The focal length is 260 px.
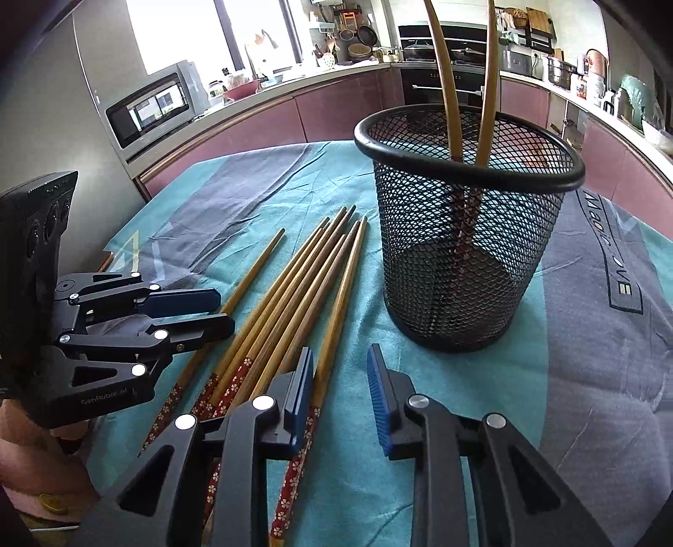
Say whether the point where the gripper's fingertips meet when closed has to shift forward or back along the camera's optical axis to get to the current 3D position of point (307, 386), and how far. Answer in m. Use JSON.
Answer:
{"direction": "back", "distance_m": 0.032}

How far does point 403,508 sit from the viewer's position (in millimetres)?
77

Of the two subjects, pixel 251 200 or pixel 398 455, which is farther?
pixel 251 200

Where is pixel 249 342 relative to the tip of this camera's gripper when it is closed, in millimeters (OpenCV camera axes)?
(-53, -7, 13)

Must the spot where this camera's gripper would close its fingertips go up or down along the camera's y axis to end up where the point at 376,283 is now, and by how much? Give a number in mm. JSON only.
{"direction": "up", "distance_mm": 41}

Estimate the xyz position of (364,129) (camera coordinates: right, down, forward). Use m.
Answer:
(0.010, -0.059, 0.081)

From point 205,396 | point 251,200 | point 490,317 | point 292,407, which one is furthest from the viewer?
point 251,200

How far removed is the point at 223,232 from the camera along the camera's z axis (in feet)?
0.753

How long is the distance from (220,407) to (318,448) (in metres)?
0.057

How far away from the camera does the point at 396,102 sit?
5.769ft

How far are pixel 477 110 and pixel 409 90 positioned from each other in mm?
2271

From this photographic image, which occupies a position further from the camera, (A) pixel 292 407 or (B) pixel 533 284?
(B) pixel 533 284

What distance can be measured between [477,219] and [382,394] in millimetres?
64

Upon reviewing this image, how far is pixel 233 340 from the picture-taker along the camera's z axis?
0.146m

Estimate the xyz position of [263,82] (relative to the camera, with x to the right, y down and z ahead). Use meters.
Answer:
(-0.446, -1.249, 1.120)

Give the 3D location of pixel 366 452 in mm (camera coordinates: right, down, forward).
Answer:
(13, 71, 98)

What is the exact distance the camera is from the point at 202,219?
0.262 metres

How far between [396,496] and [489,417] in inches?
2.16

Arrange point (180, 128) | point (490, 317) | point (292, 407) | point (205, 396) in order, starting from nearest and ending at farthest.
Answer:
1. point (292, 407)
2. point (490, 317)
3. point (205, 396)
4. point (180, 128)

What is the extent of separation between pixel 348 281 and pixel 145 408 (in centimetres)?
16.4

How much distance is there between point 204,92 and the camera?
657 mm

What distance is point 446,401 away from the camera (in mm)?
105

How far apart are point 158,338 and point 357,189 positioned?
20.3cm

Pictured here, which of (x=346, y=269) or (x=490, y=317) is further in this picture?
(x=346, y=269)

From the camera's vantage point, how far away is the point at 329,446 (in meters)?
0.102

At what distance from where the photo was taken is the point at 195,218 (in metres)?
0.269

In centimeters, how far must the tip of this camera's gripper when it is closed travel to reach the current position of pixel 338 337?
1.4
